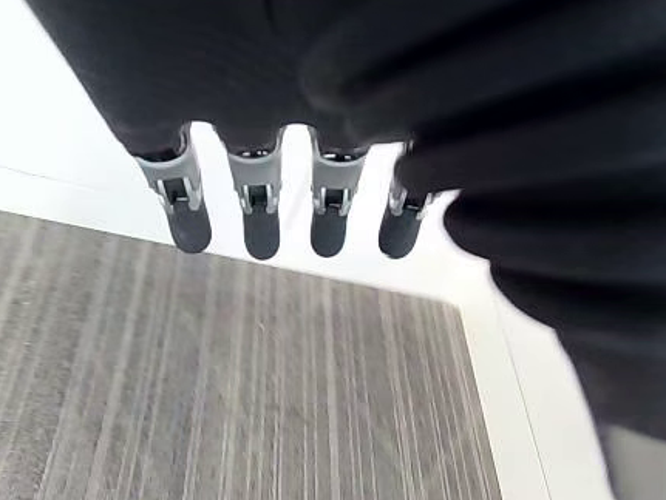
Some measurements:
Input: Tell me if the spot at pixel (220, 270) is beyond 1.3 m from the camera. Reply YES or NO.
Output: NO.
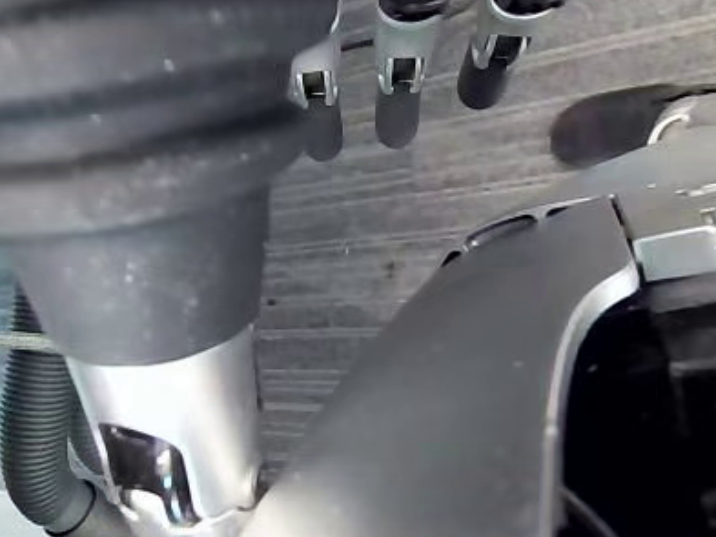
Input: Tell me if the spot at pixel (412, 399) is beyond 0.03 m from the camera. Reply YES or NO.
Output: YES.
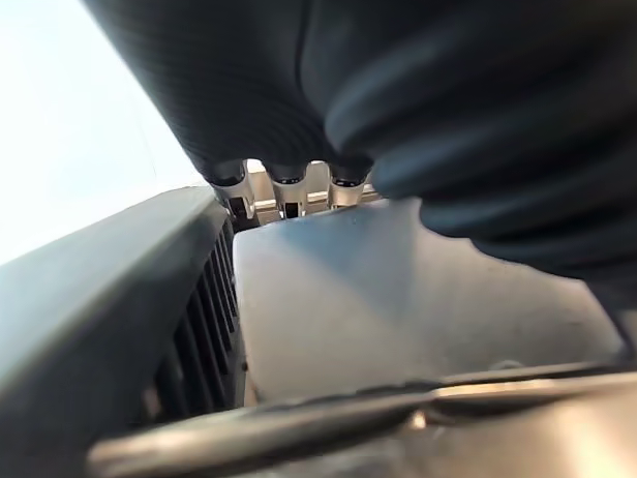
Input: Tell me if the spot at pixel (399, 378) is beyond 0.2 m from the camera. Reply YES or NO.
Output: NO.
